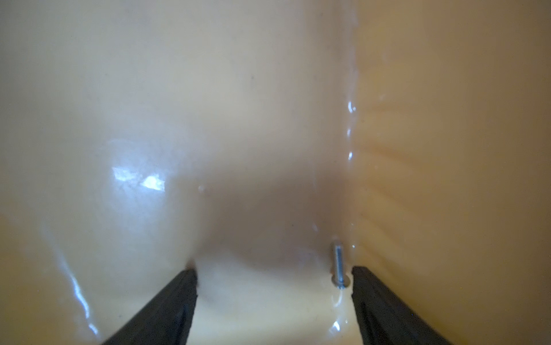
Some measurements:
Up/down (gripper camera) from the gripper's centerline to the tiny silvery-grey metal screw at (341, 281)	Down
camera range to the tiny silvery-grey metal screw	4 inches
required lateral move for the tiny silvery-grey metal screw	Right
